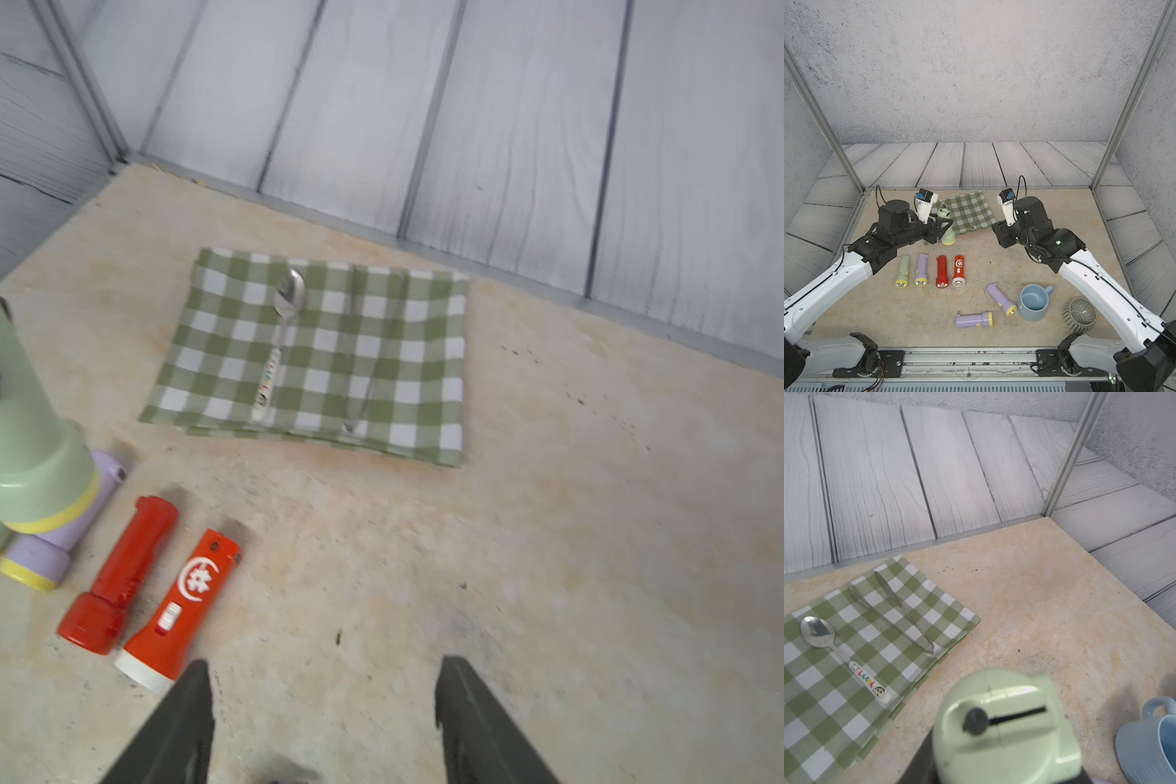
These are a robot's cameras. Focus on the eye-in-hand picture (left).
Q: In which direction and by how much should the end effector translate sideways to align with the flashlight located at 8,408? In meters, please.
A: About 0.121 m left.
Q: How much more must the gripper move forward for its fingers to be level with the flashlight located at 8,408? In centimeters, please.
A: Around 8.5 cm to go.
